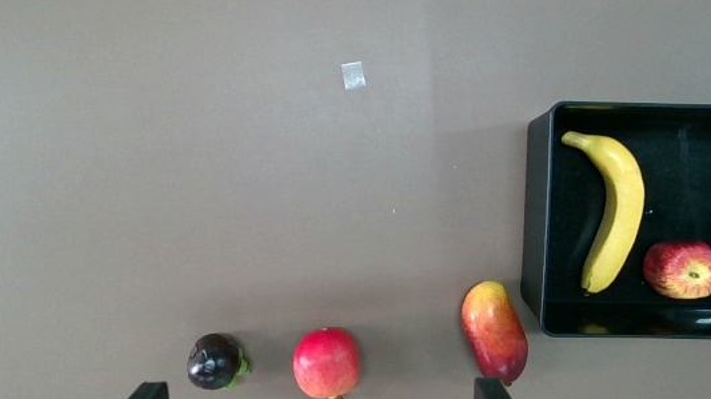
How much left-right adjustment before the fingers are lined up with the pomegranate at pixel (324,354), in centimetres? 2.7 to the left
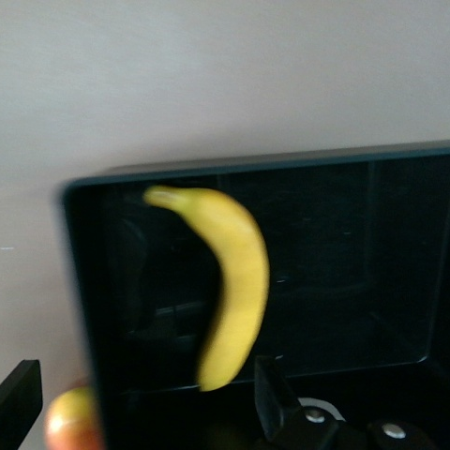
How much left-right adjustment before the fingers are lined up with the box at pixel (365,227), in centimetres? 17.8 to the right
